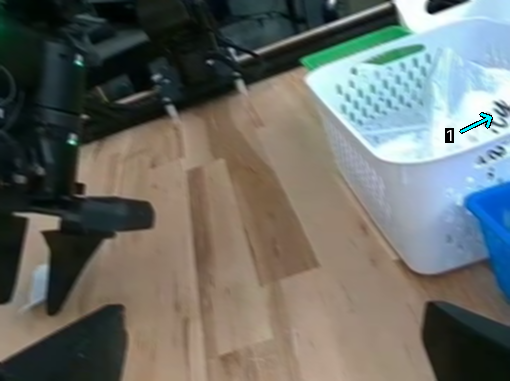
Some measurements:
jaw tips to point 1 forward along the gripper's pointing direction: 6.5 inches
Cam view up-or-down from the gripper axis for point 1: up
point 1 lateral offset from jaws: right by 5.0 inches
